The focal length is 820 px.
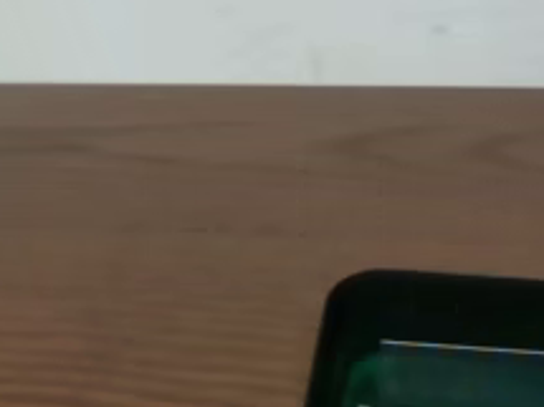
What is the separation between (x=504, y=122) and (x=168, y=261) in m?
0.253

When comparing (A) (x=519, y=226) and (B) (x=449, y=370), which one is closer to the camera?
(B) (x=449, y=370)

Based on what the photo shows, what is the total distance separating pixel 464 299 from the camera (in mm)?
337

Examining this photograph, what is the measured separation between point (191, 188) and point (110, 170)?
59 millimetres

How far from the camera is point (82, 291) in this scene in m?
0.410

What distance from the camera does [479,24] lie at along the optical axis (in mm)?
575

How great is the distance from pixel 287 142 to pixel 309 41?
0.340ft

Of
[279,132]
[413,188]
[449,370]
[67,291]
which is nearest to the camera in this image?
[449,370]

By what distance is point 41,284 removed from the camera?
0.417 metres

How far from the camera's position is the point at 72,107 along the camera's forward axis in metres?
0.606

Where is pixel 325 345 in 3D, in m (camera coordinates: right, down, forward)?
(0.021, 0.055, 0.322)

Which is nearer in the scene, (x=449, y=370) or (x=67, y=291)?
(x=449, y=370)

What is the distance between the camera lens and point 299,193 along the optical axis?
1.574 feet

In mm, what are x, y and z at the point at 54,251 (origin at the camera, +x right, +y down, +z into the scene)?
(-115, 26, 442)

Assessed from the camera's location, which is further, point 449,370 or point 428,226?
point 428,226

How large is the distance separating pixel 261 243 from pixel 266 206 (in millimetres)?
39

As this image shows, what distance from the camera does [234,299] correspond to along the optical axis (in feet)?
1.302

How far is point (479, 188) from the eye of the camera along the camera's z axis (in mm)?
473

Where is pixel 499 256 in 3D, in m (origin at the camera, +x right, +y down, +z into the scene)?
(0.116, 0.027, 0.415)

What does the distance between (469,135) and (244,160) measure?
0.147 meters

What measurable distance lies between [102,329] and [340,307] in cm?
11.7

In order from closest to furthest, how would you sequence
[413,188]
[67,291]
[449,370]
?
[449,370], [67,291], [413,188]

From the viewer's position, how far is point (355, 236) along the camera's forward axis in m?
0.439
